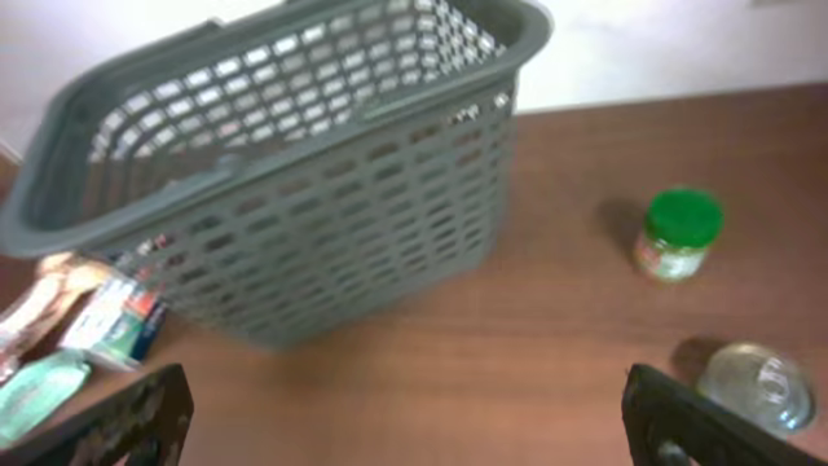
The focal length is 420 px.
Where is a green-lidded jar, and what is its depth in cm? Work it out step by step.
Position in the image: (682, 221)
Opposite edges: (663, 280), (695, 189)
Size in the image = √((695 − 663)² + (280 − 189)²) = 96 px
Real size ≈ 10.1 cm
Distance from the camera = focal length × real size / size in the image = 420 × 10.1 / 96 = 44.2 cm
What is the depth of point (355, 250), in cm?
40.2
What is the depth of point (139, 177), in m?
0.47
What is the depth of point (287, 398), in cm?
46.5
